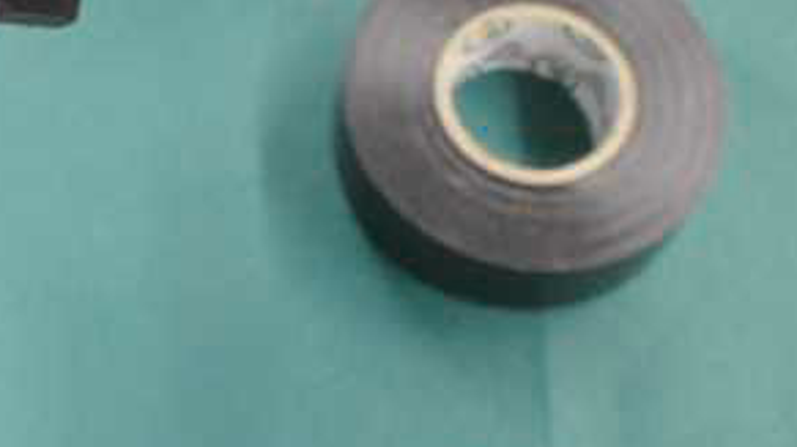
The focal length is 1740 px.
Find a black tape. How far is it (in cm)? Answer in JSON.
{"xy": [483, 234], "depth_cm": 30.9}
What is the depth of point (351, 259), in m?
0.326
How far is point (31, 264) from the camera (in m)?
0.324
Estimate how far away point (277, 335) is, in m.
0.321
